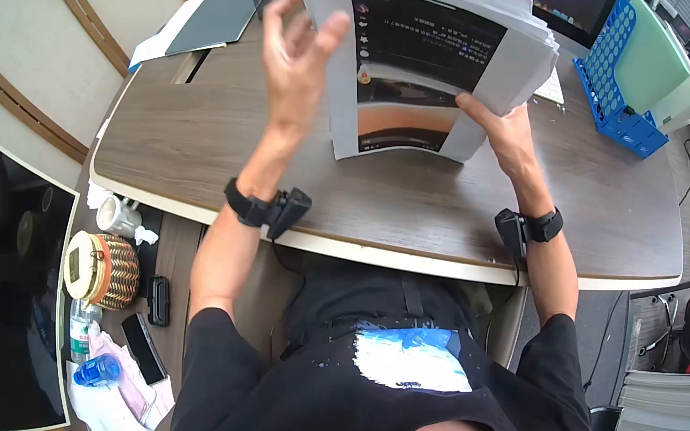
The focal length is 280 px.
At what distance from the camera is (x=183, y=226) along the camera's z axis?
1.791 ft

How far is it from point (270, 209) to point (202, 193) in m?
0.19

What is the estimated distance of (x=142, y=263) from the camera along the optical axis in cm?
51.7

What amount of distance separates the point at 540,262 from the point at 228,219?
0.41 meters

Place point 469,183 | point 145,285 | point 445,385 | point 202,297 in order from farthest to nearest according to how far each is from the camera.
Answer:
point 145,285 → point 469,183 → point 202,297 → point 445,385

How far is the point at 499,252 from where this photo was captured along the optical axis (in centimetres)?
38.8

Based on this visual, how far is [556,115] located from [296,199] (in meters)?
0.59

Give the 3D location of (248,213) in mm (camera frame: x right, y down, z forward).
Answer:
(-105, -2, 294)

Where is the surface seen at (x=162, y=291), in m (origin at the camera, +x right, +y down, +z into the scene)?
(-0.389, 0.166, 0.491)

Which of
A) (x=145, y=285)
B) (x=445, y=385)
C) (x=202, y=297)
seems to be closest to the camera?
(x=445, y=385)

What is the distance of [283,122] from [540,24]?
24.2 cm

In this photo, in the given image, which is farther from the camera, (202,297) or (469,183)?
(469,183)

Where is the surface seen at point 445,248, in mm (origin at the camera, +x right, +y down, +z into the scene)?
(149, 49, 393)

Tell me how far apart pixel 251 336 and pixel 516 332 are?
0.54m

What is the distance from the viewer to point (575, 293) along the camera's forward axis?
305 mm

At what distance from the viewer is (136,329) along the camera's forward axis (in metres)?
0.47

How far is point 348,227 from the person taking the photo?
412mm

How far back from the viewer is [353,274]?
0.45 metres

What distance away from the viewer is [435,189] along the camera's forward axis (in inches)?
16.90

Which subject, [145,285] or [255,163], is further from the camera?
[145,285]

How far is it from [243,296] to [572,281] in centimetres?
57.0

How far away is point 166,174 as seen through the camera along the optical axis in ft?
1.47
